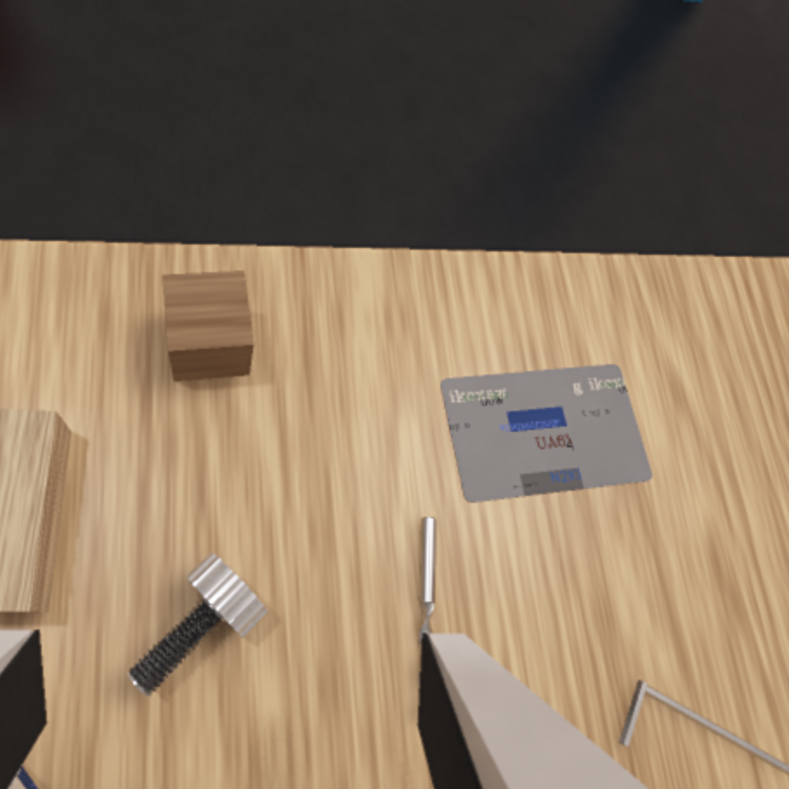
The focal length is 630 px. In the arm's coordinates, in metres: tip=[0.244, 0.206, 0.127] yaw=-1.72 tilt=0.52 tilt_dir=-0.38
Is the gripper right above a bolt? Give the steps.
Bolt: pixel (221, 602)
Spot straight below the gripper: (221, 642)
Offset right in the image ≈ -0.001 m
Offset up in the image ≈ 0.014 m
Image right, in the arm's axes = (cos(yaw), sin(yaw)) = (cos(-1.72), sin(-1.72)) = (-0.149, -0.989)
Image up, in the arm's axes = (-sin(yaw), cos(yaw)) = (0.989, -0.149)
Move = offset right × image right + offset up × image up = -0.001 × (-0.149, -0.989) + 0.014 × (0.989, -0.149) = (0.014, -0.001) m
New position = tip + move = (0.244, 0.206) + (0.014, -0.001) = (0.258, 0.205) m
Distance to move = √(0.014² + (-0.001)²) = 0.014 m
Lined up (within 0.02 m)? 0.014 < 0.02, so yes
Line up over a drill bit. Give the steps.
Drill bit: pixel (427, 576)
Spot straight below the gripper: (221, 642)
Offset right in the image ≈ 0.076 m
Offset up in the image ≈ 0.025 m
Image right, in the arm's axes = (cos(yaw), sin(yaw)) = (cos(-1.72), sin(-1.72)) = (-0.149, -0.989)
Image up, in the arm's axes = (-sin(yaw), cos(yaw)) = (0.989, -0.149)
Move = offset right × image right + offset up × image up = 0.076 × (-0.149, -0.989) + 0.025 × (0.989, -0.149) = (0.013, -0.079) m
New position = tip + move = (0.244, 0.206) + (0.013, -0.079) = (0.257, 0.127) m
Distance to move = √(0.013² + (-0.079)²) = 0.080 m
Lined up already (within 0.02 m)? 0.080 ≥ 0.02, so no
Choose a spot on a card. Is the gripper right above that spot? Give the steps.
Card: pixel (543, 432)
Spot straight below the gripper: (221, 642)
Offset right in the image ≈ 0.132 m
Offset up in the image ≈ 0.086 m
Image right, in the arm's axes = (cos(yaw), sin(yaw)) = (cos(-1.72), sin(-1.72)) = (-0.149, -0.989)
Image up, in the arm's axes = (-sin(yaw), cos(yaw)) = (0.989, -0.149)
Move = offset right × image right + offset up × image up = 0.132 × (-0.149, -0.989) + 0.086 × (0.989, -0.149) = (0.065, -0.143) m
New position = tip + move = (0.244, 0.206) + (0.065, -0.143) = (0.309, 0.063) m
Distance to move = √(0.065² + (-0.143)²) = 0.157 m
Lined up (within 0.02 m)? 0.157 ≥ 0.02, so no
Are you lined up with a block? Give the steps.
Block: pixel (14, 514)
Spot straight below the gripper: (221, 642)
Offset right in the image ≈ -0.070 m
Offset up in the image ≈ 0.040 m
Image right, in the arm's axes = (cos(yaw), sin(yaw)) = (cos(-1.72), sin(-1.72)) = (-0.149, -0.989)
Image up, in the arm's axes = (-sin(yaw), cos(yaw)) = (0.989, -0.149)
Move = offset right × image right + offset up × image up = -0.070 × (-0.149, -0.989) + 0.040 × (0.989, -0.149) = (0.050, 0.063) m
New position = tip + move = (0.244, 0.206) + (0.050, 0.063) = (0.294, 0.269) m
Distance to move = √(0.050² + 0.063²) = 0.080 m
Lined up (within 0.02 m)? 0.080 ≥ 0.02, so no
